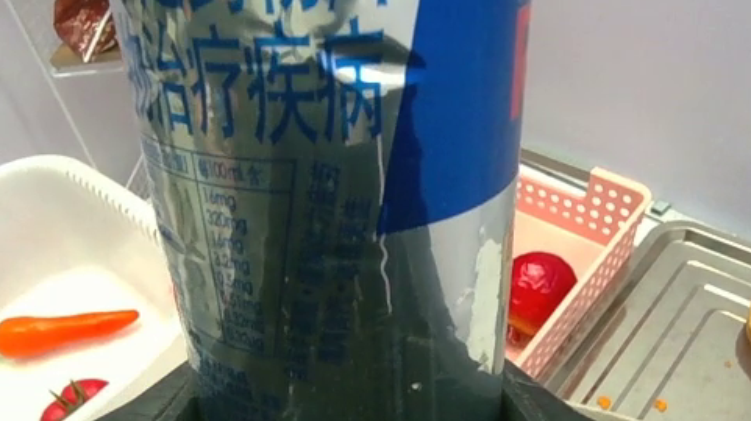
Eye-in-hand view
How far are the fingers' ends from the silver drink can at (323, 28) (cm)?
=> 9.2
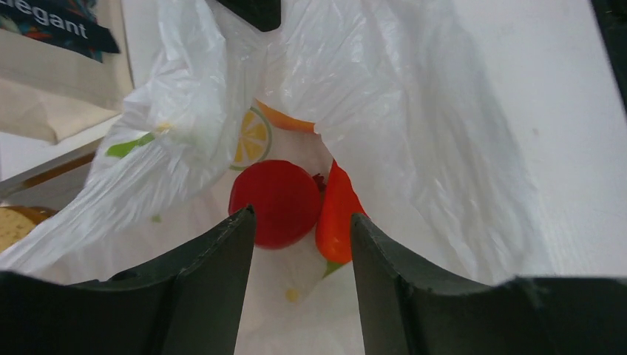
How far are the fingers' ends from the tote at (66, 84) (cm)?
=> 32.3
